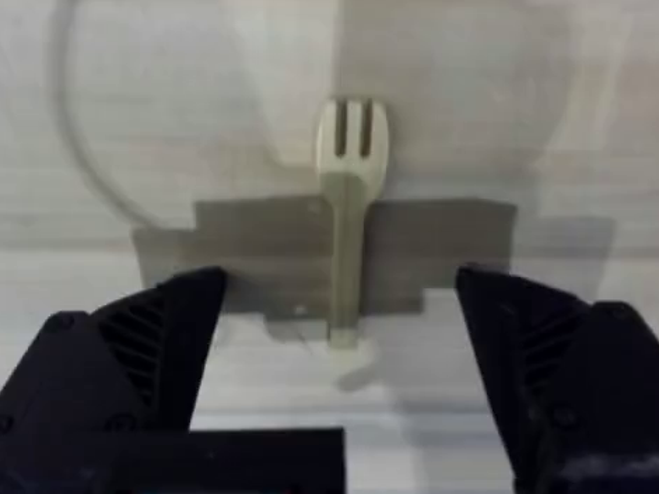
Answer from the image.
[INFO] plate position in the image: plate not found
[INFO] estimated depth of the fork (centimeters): 19
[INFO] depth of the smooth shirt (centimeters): smooth shirt not visible
